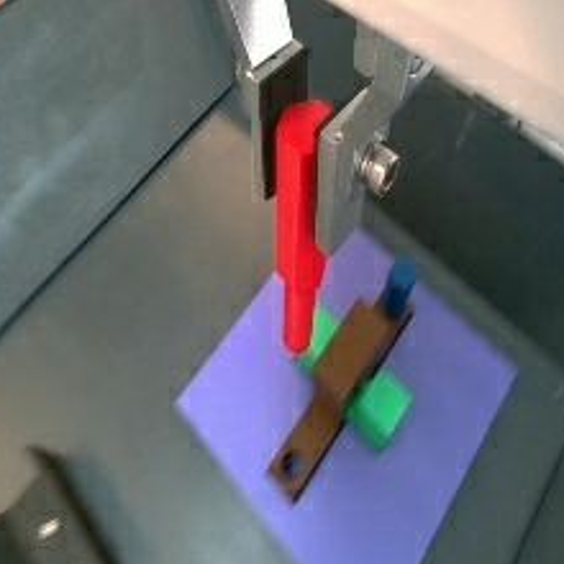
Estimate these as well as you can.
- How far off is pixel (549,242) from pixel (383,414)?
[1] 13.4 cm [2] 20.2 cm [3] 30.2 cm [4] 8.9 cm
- [2]
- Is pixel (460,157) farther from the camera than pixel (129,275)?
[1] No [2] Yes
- [1]
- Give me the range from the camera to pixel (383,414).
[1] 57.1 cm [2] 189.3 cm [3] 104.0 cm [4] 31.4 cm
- [4]
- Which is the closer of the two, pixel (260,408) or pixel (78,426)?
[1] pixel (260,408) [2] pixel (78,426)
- [1]
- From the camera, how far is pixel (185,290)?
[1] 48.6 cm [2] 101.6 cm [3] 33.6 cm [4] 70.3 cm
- [1]
